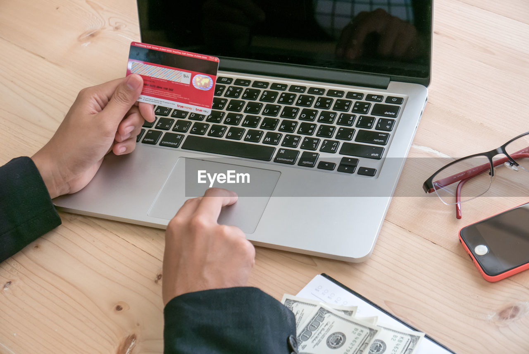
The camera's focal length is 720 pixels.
Which is bigger, the red credit card at [175, 77] or the laptop keyboard? Answer in a sentence. The laptop keyboard is larger.
What is the length of the shift key at [362, 151] at its widest or tallest, whichever is longer? Tell me briefly. Looks like 4.3 centimetres.
Tell me which of the us dollar bill at [310, 308] and the black keyboard key at [228, 148] is more distant from the lens. Answer in a sentence. I'd go with the black keyboard key.
wondering how long the black keyboard key at [228, 148] is
Answer in a sentence. It's about 9.4 centimetres long.
